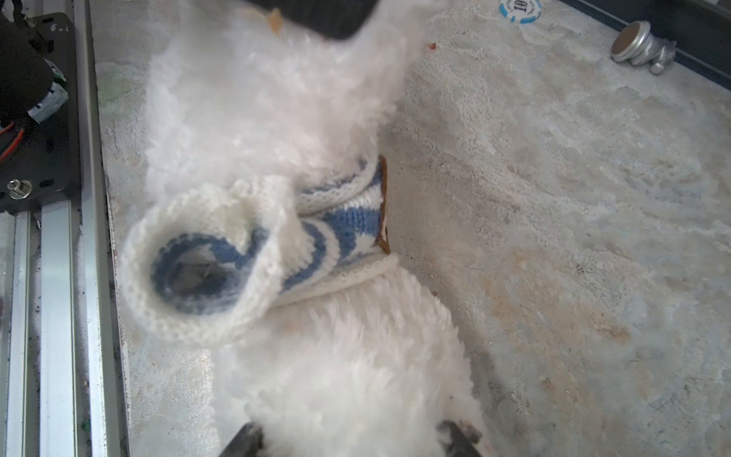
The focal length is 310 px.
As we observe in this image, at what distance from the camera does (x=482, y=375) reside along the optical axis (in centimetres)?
20.2

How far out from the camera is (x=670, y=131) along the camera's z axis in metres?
0.298

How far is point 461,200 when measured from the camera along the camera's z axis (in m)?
0.256

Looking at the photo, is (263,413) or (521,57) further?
(521,57)

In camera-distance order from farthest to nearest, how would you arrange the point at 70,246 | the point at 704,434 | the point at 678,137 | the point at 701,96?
the point at 701,96
the point at 678,137
the point at 70,246
the point at 704,434

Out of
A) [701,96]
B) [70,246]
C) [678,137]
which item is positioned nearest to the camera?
[70,246]

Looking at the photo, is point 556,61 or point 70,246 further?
point 556,61

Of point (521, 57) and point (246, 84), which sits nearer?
point (246, 84)

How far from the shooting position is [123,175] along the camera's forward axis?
0.815 feet

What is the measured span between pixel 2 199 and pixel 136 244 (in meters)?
0.272

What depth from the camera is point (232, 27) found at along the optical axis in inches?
3.46

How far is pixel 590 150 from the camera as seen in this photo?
0.934 feet

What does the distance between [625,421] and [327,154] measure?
0.792 feet

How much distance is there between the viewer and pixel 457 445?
0.075 metres

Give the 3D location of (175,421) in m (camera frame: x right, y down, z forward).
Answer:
(-0.119, 0.112, 0.177)

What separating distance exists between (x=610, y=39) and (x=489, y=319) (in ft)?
0.983

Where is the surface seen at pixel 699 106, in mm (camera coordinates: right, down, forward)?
(290, -97, 312)

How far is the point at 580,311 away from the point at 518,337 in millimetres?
49

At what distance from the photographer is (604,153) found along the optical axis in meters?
0.284

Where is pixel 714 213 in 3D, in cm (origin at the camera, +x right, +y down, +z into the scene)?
(26.6, -0.9, 26.6)

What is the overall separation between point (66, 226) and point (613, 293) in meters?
0.404

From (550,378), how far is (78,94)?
1.428ft

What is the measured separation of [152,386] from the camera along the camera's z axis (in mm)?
185
